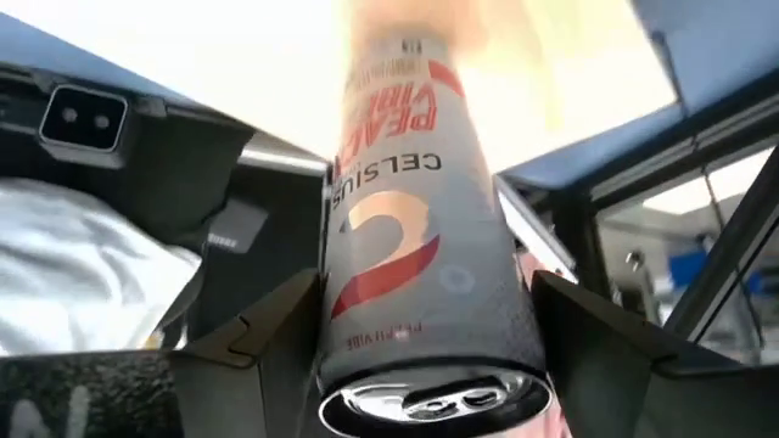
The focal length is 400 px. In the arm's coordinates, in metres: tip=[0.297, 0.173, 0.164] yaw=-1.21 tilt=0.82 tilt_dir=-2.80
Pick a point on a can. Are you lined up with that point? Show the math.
Can: pixel (431, 351)
Spot straight below the gripper: (431, 91)
Offset right in the picture: about -0.003 m
Offset up in the picture: about 0.029 m (as if seen from straight overhead; perspective puts the point's pixel below the landing spot)
Picture right, in the arm's axes = (cos(yaw), sin(yaw)) = (cos(-1.21), sin(-1.21)) = (0.353, -0.936)
Picture up, in the arm's axes = (-sin(yaw), cos(yaw)) = (0.936, 0.353)
Move = offset right * picture right + offset up * picture up = -0.003 * (0.353, -0.936) + 0.029 * (0.936, 0.353) = (0.026, 0.013) m
New position = tip + move = (0.297, 0.173) + (0.026, 0.013) = (0.323, 0.186) m
Length of the move = sqrt(0.026^2 + 0.013^2) = 0.029 m
Lined up (within 0.02 m)? 0.029 >= 0.02, so no
